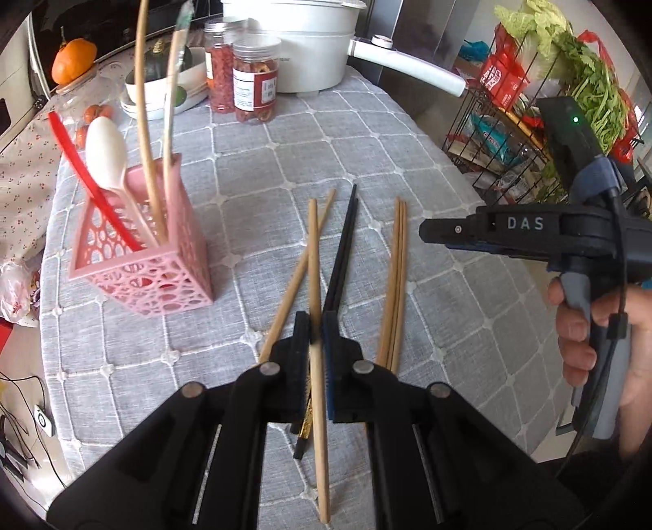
[INFO] camera-to-surface at 209,154 distance: 10.4 in
[INFO] closest between the surface at 478,84 and the surface at 198,231: The surface at 198,231
[INFO] the surface at 436,330 depth (from camera): 7.9 in
[INFO] the surface at 200,199 observed depth: 9.2 in
[INFO] the surface at 454,347 camera depth: 7.7 in
